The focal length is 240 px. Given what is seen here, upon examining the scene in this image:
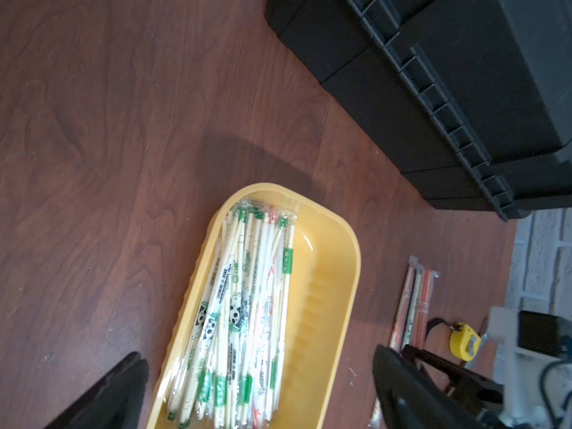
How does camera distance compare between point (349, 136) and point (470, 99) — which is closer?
point (470, 99)

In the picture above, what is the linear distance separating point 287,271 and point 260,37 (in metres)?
0.246

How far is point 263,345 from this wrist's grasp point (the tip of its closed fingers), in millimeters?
179

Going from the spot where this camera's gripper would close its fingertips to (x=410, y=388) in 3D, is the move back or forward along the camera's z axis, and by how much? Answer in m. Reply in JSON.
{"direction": "back", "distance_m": 0.017}

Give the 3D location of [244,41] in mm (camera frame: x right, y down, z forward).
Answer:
(-46, -175, 259)

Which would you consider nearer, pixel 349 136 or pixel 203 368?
pixel 203 368

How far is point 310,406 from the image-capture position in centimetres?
25.9

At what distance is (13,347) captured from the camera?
164 mm

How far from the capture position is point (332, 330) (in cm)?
26.0

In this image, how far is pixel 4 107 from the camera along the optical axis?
0.161 m

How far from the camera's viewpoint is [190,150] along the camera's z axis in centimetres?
23.1

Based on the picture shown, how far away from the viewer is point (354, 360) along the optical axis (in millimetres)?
348

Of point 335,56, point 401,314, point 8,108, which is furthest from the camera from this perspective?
point 401,314

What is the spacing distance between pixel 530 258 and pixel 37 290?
0.949 metres

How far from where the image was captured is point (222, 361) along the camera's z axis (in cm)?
23.2

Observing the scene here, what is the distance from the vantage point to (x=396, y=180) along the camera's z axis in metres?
0.391

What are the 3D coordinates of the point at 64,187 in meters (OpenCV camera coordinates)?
(-0.180, -0.021, 0.179)

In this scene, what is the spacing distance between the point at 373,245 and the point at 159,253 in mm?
288

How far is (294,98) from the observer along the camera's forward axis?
0.292m

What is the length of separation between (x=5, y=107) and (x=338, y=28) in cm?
28.0

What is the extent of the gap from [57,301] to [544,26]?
1.380 feet

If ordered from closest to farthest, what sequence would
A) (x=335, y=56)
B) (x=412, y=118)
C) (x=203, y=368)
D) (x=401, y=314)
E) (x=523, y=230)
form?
(x=203, y=368) → (x=335, y=56) → (x=412, y=118) → (x=401, y=314) → (x=523, y=230)

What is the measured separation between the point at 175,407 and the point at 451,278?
0.487 m

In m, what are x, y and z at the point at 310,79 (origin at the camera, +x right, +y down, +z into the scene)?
(0.029, -0.156, 0.303)

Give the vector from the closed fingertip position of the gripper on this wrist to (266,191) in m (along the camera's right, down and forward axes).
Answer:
(-0.009, -0.070, 0.112)

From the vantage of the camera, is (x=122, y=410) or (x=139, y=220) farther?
(x=139, y=220)

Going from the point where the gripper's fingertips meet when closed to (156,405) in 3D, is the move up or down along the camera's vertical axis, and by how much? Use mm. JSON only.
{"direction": "down", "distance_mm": 78}
